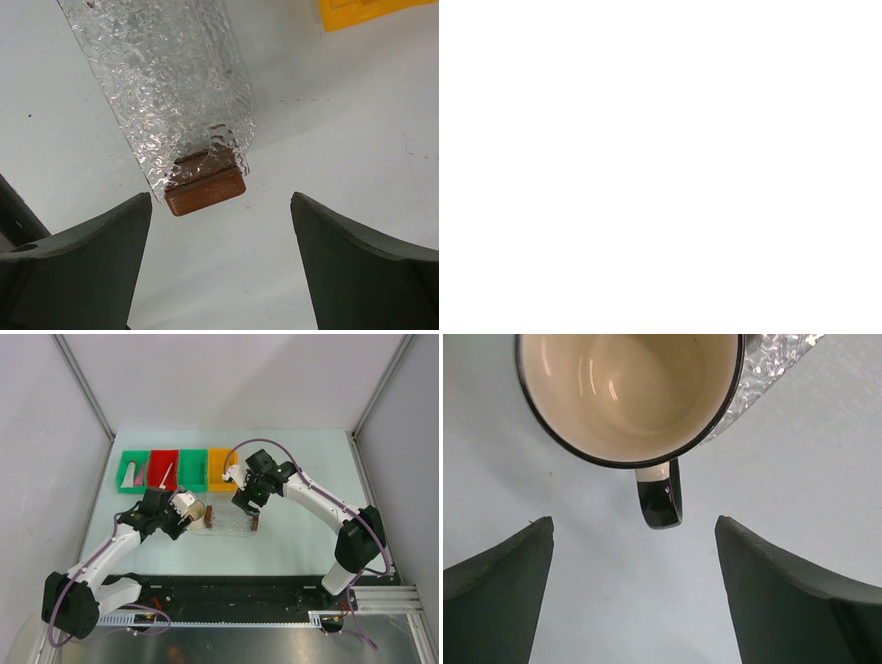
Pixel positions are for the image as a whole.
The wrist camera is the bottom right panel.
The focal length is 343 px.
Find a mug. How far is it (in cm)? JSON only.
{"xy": [630, 359], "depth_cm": 20.3}
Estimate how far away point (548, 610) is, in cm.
26.3
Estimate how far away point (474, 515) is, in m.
0.257
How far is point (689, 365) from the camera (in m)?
0.199
